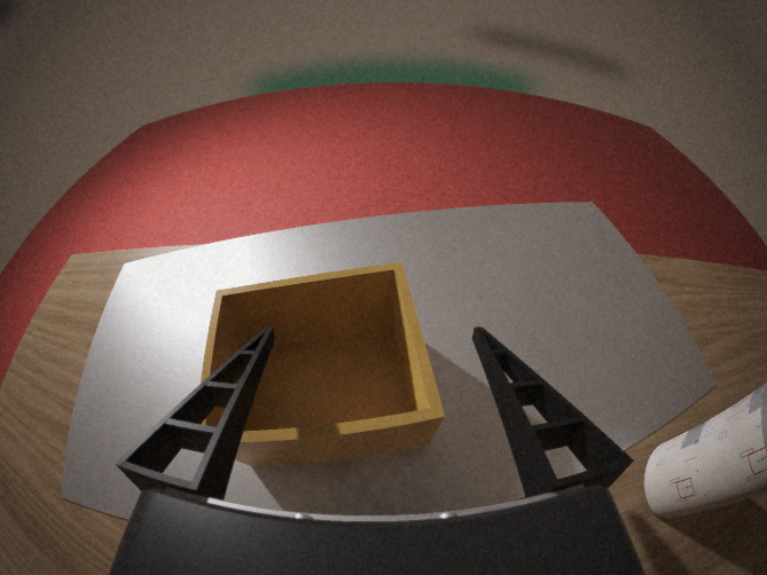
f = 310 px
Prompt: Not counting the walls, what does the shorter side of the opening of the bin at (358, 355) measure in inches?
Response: 3.5

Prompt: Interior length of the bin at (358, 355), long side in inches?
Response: 4.4

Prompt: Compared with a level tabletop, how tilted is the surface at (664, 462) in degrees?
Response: 90

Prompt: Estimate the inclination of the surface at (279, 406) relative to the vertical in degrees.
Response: 90

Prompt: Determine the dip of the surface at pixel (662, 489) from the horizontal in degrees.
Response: 90

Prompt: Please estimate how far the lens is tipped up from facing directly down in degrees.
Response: 40

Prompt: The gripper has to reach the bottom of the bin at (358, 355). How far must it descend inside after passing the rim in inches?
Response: 2.6

